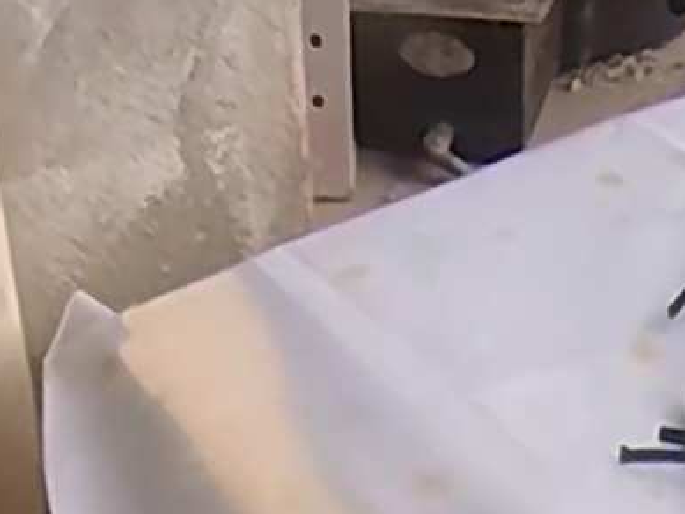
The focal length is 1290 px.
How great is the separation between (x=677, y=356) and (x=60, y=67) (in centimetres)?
32.9

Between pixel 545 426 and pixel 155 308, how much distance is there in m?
0.215

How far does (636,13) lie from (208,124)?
0.389 m

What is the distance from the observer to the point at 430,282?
2.059ft

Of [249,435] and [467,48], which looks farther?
[467,48]

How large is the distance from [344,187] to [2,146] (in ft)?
0.754

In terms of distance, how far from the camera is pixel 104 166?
2.250ft

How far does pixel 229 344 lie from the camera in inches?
23.68

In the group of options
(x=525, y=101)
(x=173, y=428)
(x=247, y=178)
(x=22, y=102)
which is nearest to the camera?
(x=173, y=428)

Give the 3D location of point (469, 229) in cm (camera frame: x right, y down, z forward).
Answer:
(6.6, -1.4, 67.0)

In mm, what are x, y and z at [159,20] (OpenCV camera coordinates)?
(-94, -121, 657)

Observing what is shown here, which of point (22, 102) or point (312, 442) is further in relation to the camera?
point (22, 102)

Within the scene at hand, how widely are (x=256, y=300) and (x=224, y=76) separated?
0.132 meters

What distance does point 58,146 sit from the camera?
668 millimetres

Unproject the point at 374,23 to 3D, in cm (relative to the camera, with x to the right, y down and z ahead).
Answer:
(2.0, -14.5, 79.7)

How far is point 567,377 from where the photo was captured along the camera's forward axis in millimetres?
564

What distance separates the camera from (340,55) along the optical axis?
0.753 metres

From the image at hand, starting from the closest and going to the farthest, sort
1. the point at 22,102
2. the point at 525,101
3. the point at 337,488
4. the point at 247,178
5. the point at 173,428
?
the point at 337,488
the point at 173,428
the point at 22,102
the point at 247,178
the point at 525,101

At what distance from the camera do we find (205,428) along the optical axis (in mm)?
549

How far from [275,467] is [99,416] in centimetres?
10.4

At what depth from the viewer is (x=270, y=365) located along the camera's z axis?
58.0 centimetres

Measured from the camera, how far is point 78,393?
1.973 feet

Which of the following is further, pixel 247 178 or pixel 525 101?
pixel 525 101
